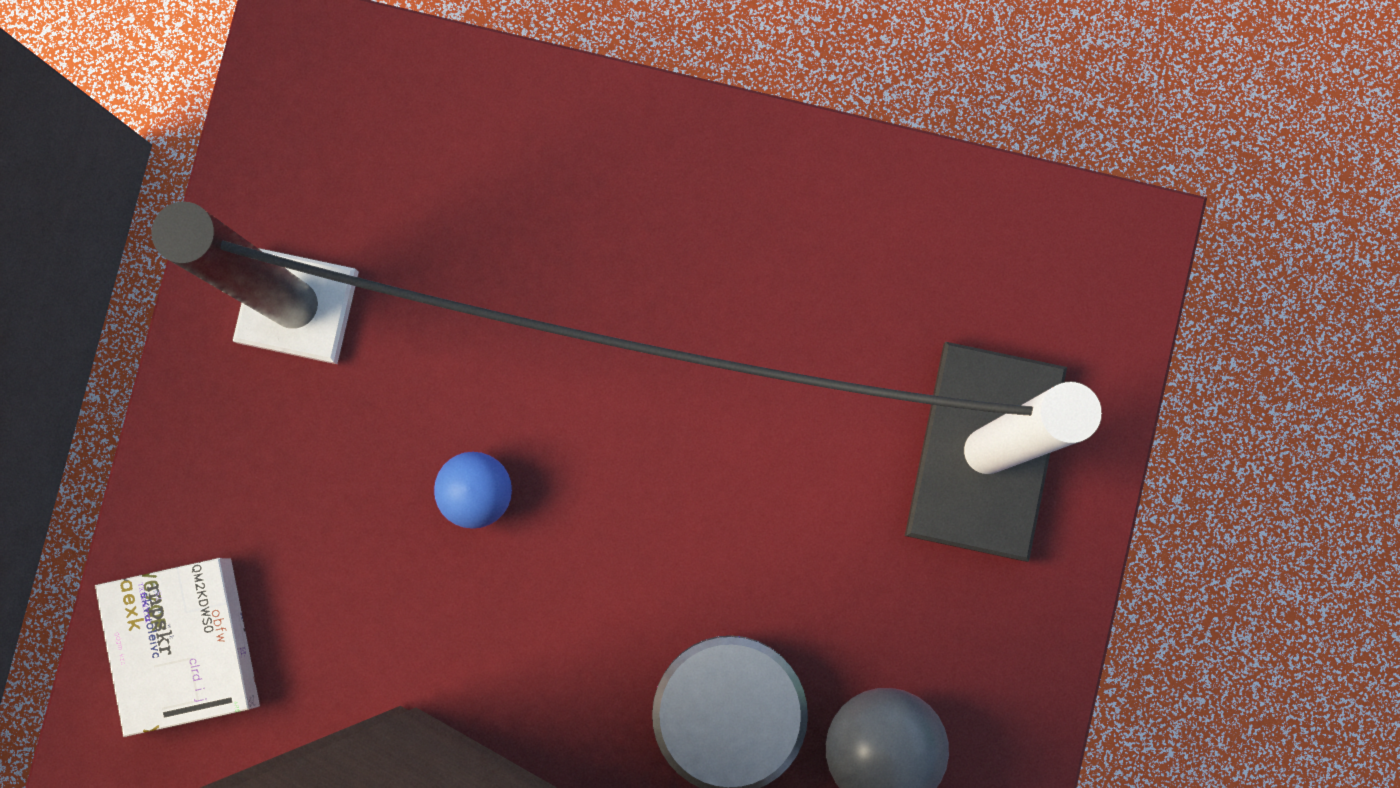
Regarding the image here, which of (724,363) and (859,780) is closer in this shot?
(724,363)

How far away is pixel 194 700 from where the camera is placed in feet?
3.565

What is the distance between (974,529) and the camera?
1.105 metres

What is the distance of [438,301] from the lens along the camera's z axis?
0.946m

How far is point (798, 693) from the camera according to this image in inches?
42.46

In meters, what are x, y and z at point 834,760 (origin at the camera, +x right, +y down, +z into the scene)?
(0.072, 0.197, 1.062)

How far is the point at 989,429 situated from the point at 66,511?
4.011 feet

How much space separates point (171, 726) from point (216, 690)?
0.048m

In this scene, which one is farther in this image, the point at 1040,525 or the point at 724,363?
the point at 1040,525

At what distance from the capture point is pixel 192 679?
1.088 meters

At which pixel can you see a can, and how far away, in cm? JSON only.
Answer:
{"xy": [730, 713], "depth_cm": 107.7}

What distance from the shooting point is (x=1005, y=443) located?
3.159ft

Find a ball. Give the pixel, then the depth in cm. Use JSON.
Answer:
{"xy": [472, 490], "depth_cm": 108.2}

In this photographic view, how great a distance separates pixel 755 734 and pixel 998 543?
173 mm

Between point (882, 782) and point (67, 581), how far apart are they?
1.156 meters

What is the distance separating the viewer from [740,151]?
3.745 ft

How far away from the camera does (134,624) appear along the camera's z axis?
1091mm

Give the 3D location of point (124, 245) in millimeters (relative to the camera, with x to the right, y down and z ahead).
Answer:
(-576, -149, 1978)

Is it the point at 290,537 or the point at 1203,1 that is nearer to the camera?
the point at 290,537
